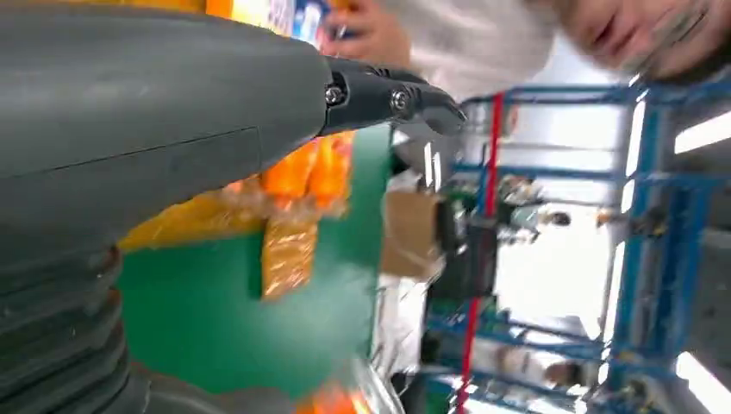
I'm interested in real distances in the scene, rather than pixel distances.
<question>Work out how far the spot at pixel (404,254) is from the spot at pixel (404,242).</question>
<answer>26mm</answer>
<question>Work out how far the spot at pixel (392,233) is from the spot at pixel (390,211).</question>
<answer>48mm</answer>
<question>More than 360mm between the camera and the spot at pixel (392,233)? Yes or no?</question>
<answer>Yes</answer>
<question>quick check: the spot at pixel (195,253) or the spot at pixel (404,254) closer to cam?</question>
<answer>The spot at pixel (195,253)</answer>
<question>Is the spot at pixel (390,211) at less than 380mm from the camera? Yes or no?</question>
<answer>No</answer>
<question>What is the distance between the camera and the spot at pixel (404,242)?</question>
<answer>810mm</answer>
